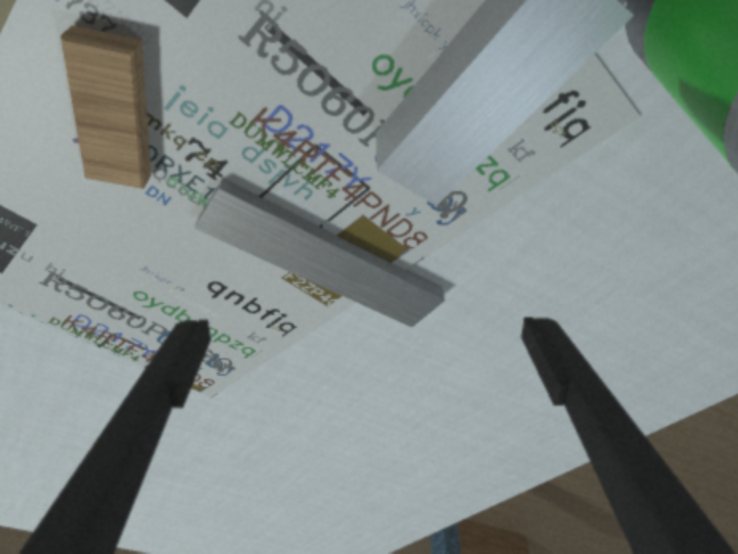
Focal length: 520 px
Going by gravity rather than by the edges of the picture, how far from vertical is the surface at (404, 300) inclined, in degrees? 90 deg
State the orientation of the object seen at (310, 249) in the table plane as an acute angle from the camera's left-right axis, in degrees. 35 deg
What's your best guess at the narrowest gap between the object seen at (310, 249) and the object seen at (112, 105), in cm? 2.2 cm
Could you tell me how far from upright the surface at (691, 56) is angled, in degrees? 0 deg
